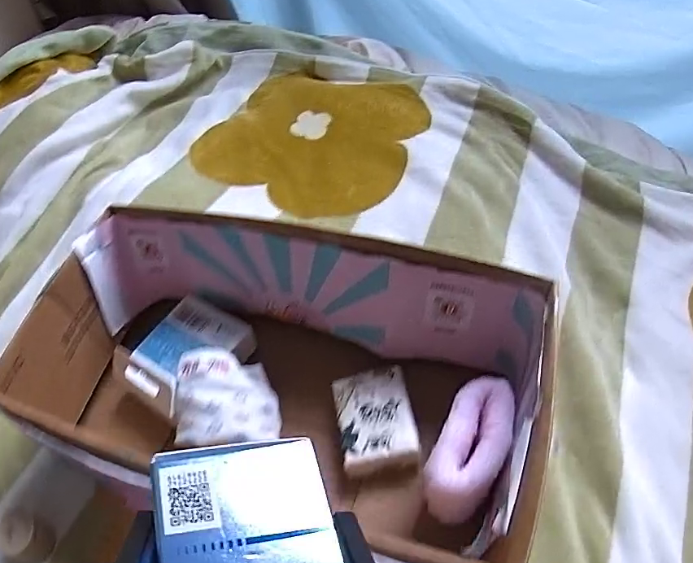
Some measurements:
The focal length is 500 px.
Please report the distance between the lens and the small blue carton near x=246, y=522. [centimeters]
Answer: Approx. 8.8 cm
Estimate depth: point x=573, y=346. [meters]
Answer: Approx. 0.372 m
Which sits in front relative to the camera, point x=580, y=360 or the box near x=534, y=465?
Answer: The box near x=534, y=465
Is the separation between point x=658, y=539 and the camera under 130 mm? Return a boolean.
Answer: False
